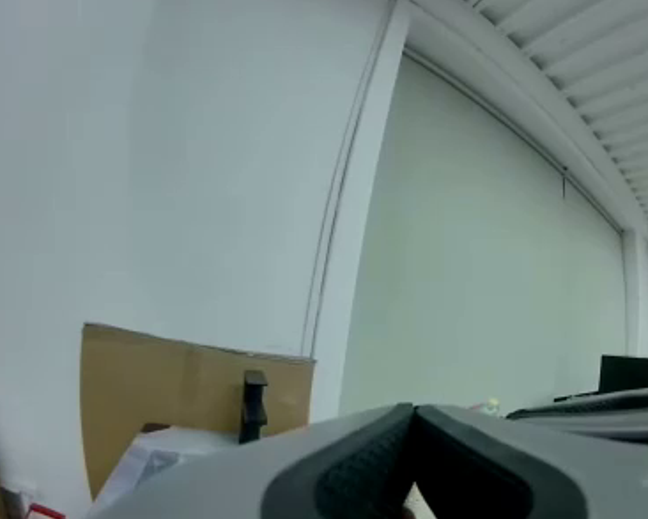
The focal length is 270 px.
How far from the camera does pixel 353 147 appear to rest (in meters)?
0.88

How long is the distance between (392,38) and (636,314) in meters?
4.06

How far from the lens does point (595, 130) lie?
1497 millimetres

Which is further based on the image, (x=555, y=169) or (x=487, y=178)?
(x=555, y=169)

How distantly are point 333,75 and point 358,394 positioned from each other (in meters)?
1.23

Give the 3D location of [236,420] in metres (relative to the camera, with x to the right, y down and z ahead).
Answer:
(-0.246, 0.402, 0.644)

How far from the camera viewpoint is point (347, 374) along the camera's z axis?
964mm

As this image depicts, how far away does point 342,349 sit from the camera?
0.76 metres

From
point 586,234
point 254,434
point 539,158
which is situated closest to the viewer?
point 254,434

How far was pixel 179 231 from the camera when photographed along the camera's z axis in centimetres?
72.3

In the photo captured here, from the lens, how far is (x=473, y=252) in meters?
1.24

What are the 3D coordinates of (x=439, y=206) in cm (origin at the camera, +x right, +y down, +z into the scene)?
(55.8, -27.4, 121.7)

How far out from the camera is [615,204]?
1881 millimetres

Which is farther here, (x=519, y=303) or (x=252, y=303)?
(x=519, y=303)

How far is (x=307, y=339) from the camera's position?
0.76m

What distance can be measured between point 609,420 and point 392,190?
1167mm

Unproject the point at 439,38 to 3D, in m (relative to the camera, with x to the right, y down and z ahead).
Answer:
(0.556, -1.298, 1.193)

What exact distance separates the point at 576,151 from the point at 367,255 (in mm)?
2203

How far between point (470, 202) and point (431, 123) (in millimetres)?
493

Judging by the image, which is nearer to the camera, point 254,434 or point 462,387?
point 254,434

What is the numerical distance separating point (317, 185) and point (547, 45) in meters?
1.94

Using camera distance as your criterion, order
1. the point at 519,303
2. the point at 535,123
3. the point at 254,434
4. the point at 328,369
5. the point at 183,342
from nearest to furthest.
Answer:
the point at 254,434, the point at 183,342, the point at 328,369, the point at 519,303, the point at 535,123

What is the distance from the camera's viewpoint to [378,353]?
3.313ft
